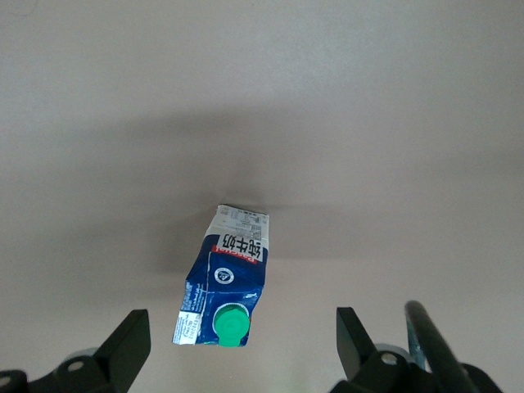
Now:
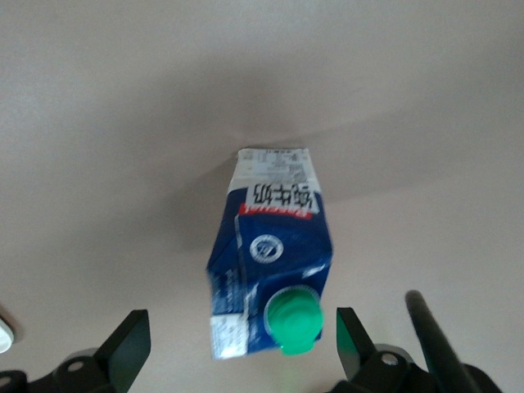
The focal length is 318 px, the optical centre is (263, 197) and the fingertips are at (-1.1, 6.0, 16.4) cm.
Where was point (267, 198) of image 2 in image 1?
[231, 245]
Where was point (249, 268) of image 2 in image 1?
[211, 285]
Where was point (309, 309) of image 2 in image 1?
[242, 318]
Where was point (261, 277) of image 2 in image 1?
[216, 292]
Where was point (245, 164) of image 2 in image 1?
[221, 217]
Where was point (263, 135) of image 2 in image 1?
[238, 198]
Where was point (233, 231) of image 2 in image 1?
[206, 260]
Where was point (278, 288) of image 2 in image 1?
[225, 302]
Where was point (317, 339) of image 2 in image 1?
[242, 340]
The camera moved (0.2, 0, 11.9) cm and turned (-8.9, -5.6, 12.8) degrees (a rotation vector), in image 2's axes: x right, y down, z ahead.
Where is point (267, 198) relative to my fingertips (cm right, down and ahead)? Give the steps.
Match in image 1: (231, 245)
Lens distortion: small
With the camera's turn undone = (231, 245) rotated by (8.9, 5.6, -12.8) degrees = (268, 198)
Shift in x = 268 - 267 = 1 px, too small to triangulate
Estimated depth ~ 23.2 cm
Right of the camera = (x - centre x) * depth / focal length = (267 - 263) * 23.2 / 318 = 0.3 cm
Down from the camera = (y - centre y) * depth / focal length = (198 - 197) * 23.2 / 318 = 0.1 cm
Offset = (right, down, depth) - fingertips = (0.3, 0.1, 23.2) - (-1.1, 6.0, 16.4) = (1.4, -5.9, 6.8) cm
Would the fingertips close on that exact spot? no
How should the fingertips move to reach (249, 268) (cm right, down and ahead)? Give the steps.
Match in image 1: (211, 285)
Lens distortion: small
With the camera's turn undone = (211, 285) rotated by (8.9, 5.6, -12.8) degrees = (258, 239)
Shift in y = 239 - 268 = -29 px
Pixels from centre = 239 - 197 = 42 px
Depth = (focal length * move down - pixels from centre * move ahead) / shift = (318 * 0 - 42 * 11.9) / (-29) = (0 - 499.8) / (-29) = -499.8 / (-29) = 17.2 cm
Right of the camera = (x - centre x) * depth / focal length = (249 - 263) * 17.2 / 318 = -0.8 cm
Down from the camera = (y - centre y) * depth / focal length = (268 - 197) * 17.2 / 318 = 3.8 cm
Offset = (right, down, depth) - fingertips = (-0.8, 3.8, 17.2) - (-1.1, 6.0, 16.4) = (0.3, -2.2, 0.8) cm
Would the fingertips close on that exact spot? no
